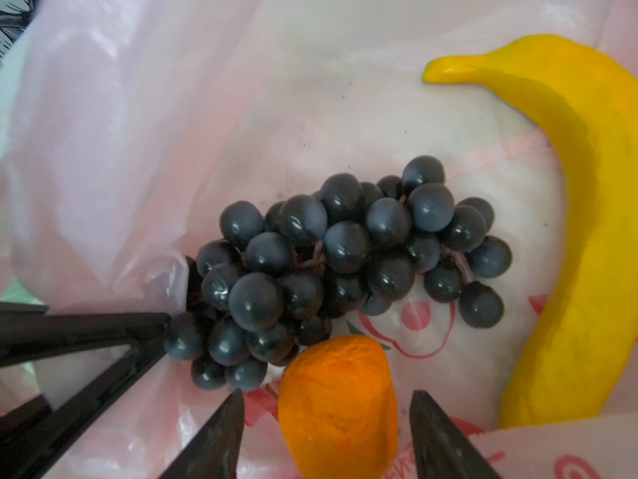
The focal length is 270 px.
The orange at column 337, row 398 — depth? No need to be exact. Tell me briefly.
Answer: Estimated at 3 inches.
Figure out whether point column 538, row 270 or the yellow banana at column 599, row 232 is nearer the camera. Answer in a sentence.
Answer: The yellow banana at column 599, row 232 sits closer.
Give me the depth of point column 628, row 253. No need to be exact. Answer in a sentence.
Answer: Point column 628, row 253 sits about 4 inches away.
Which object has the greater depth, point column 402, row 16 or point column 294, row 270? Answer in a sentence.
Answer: Point column 402, row 16 is the more distant one.
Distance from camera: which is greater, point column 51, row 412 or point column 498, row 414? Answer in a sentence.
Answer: The farther one is point column 498, row 414.
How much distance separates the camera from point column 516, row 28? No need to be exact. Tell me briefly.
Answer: About 6 inches from the camera.
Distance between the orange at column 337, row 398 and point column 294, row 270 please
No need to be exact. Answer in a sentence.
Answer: That's roughly 2 inches.
